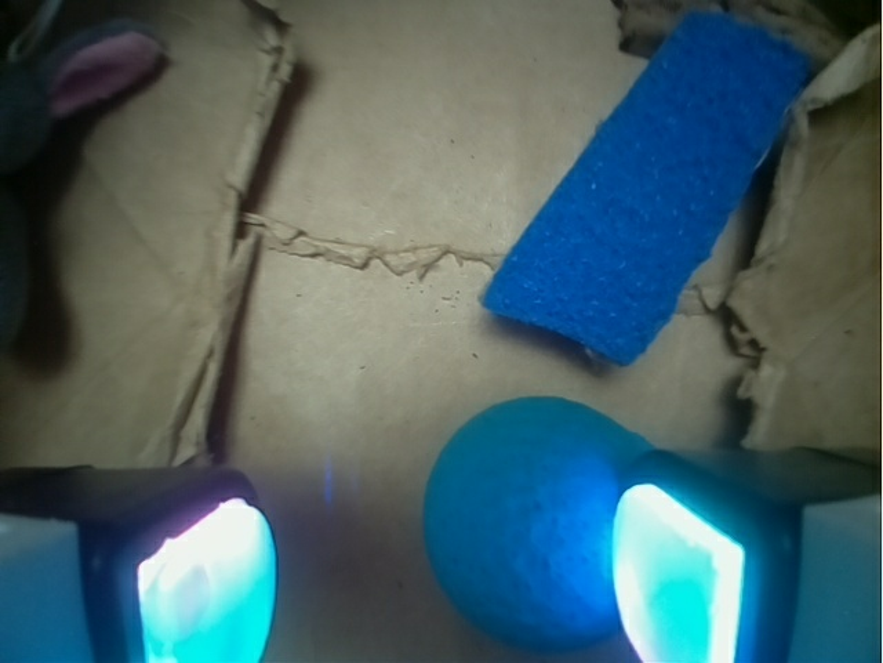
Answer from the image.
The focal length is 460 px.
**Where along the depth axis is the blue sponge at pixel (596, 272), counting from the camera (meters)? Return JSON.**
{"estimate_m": 0.076}

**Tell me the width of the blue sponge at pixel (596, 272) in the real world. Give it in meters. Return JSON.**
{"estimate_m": 0.026}

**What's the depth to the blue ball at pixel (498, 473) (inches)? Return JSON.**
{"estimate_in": 2.8}

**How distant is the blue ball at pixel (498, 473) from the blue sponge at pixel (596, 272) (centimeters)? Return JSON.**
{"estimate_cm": 3.7}

